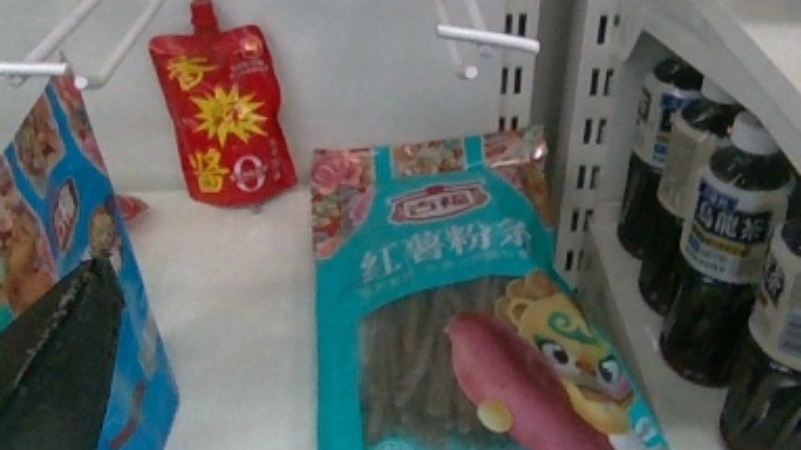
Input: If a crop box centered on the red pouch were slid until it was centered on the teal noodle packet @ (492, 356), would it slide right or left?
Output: Right.
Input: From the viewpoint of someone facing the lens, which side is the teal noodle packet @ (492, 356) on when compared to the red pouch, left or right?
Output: Left.
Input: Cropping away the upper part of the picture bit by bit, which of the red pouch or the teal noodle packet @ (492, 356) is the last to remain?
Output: The teal noodle packet.
